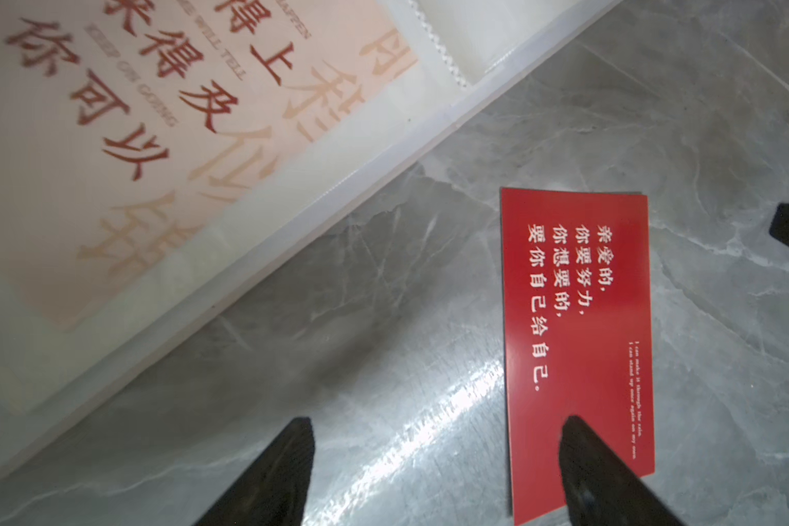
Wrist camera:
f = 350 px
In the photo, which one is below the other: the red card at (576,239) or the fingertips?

In the photo, the fingertips are below the red card at (576,239).

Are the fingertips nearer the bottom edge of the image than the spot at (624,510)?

No.

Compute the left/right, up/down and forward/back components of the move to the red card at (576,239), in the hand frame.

To get to the red card: 3 in right, 0 in up and 4 in forward.

